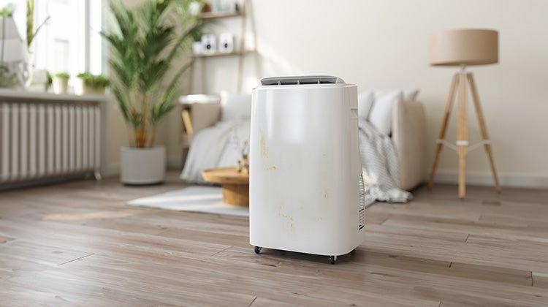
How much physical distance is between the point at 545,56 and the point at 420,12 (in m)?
0.99

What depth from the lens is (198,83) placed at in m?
4.99

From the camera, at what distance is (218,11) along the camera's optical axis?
4750 mm

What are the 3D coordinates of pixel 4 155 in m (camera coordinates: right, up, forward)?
(-1.79, -0.01, 3.27)

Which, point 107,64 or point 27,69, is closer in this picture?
point 27,69

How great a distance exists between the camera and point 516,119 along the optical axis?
372 centimetres

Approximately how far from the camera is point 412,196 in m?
3.06

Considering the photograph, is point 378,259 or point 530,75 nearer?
point 378,259

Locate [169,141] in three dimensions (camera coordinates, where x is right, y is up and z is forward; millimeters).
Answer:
(-1076, 125, 5098)

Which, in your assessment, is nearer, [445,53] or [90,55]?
[445,53]

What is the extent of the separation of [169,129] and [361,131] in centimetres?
250

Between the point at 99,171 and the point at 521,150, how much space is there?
11.0ft

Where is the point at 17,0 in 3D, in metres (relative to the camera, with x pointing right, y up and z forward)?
(-1.88, 1.13, 3.62)

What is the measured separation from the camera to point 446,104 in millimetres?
3951

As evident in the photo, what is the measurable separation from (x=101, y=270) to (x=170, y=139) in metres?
3.57

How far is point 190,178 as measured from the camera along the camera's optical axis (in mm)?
3771

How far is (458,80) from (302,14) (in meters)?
1.63

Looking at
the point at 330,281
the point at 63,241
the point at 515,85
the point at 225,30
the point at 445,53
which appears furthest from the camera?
the point at 225,30

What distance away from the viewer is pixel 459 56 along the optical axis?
10.1ft

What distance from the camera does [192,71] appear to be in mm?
5016

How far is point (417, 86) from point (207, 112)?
1730 mm

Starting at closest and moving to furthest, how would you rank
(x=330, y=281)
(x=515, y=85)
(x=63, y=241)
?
(x=330, y=281) < (x=63, y=241) < (x=515, y=85)

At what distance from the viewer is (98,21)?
14.0 feet
